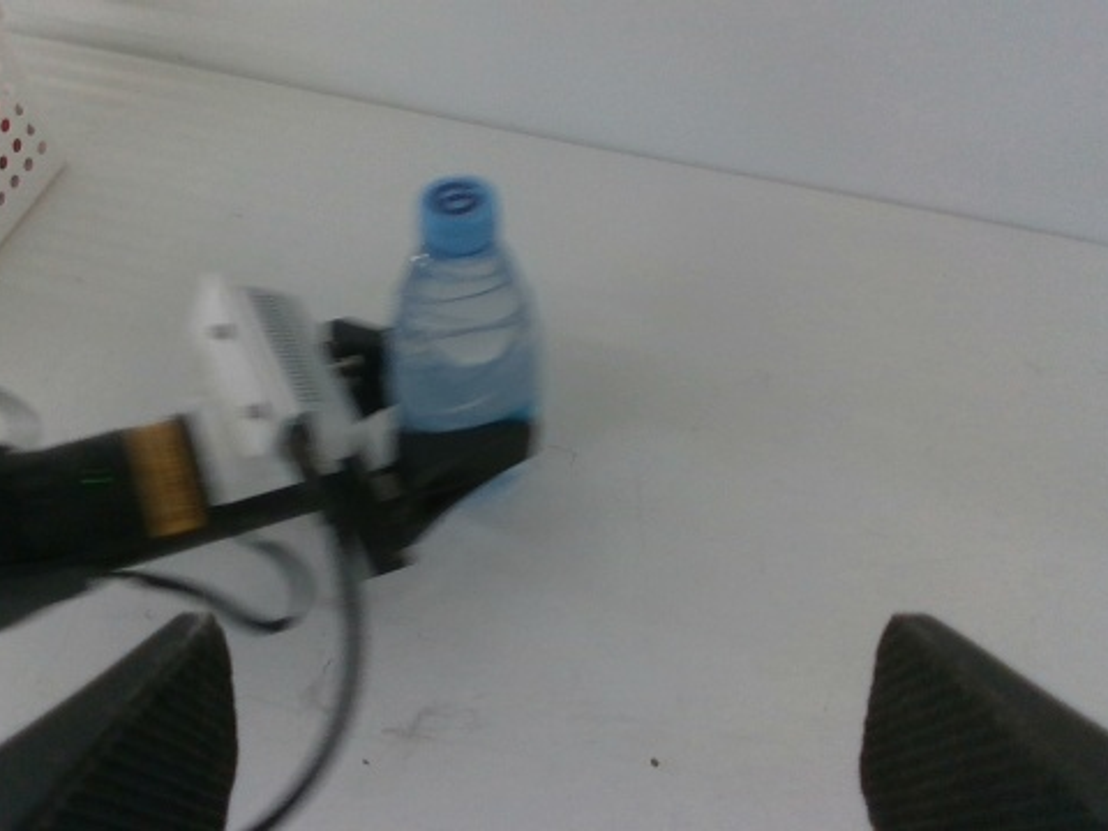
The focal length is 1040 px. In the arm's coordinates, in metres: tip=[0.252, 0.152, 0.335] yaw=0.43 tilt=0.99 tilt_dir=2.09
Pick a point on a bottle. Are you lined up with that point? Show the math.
Bottle: at (462, 338)
Spot straight below the gripper: below the image
Error right in the image ~ -0.042 m
Error up in the image ~ 0.209 m
Image right, in the arm's axes = (cos(yaw), sin(yaw)) = (cos(0.43), sin(0.43)) = (0.909, 0.417)
Image up, in the arm's axes = (-sin(yaw), cos(yaw)) = (-0.417, 0.909)
Move = error right * image right + error up * image up = -0.042 * (0.909, 0.417) + 0.209 * (-0.417, 0.909) = (-0.125, 0.172) m
Target = tip + move = (0.252, 0.152) + (-0.125, 0.172) = (0.127, 0.324) m
Length of the move = sqrt((-0.125)**2 + 0.172**2) = 0.213 m
Lined up (within 0.02 m)? 0.213 >= 0.02, so no
